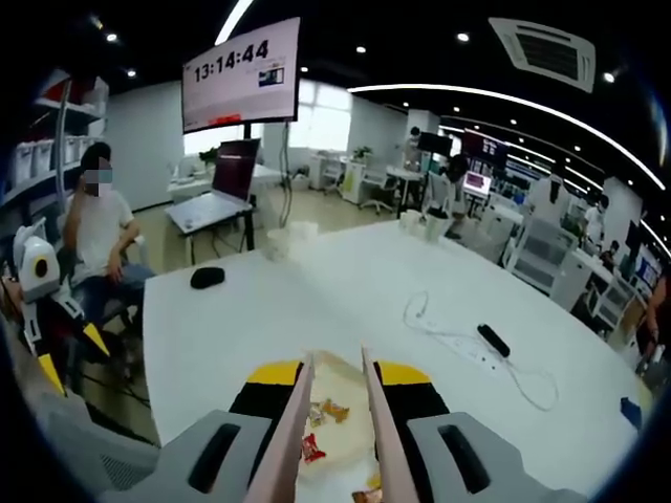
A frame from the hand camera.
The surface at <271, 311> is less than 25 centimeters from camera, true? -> no
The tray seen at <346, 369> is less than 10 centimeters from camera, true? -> no
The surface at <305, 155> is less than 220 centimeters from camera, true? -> no
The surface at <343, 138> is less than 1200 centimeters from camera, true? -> yes
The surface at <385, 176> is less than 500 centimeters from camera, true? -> yes
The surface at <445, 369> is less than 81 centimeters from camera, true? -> yes
